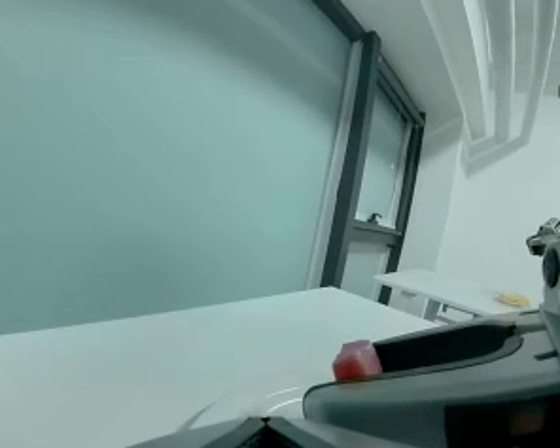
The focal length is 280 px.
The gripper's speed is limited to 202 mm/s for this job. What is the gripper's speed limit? The gripper's speed limit is 202 mm/s.
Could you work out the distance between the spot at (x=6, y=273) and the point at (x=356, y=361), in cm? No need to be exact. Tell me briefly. It's about 63 cm.
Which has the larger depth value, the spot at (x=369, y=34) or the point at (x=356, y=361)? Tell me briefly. The spot at (x=369, y=34), it's more distant.
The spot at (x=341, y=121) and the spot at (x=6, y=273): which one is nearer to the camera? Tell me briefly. The spot at (x=6, y=273) is closer.
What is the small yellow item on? The white table in the background.
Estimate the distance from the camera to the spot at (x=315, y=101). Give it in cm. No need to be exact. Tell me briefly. It's 108 cm away.
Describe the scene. A white table fills the lower left of a bright room, with a small reddish object beside a dark grey gripper part. Behind it are large frosted panes in dark frames, and another white table stands at the right against white walls.
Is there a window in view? Yes, there is a dark-framed window in view.
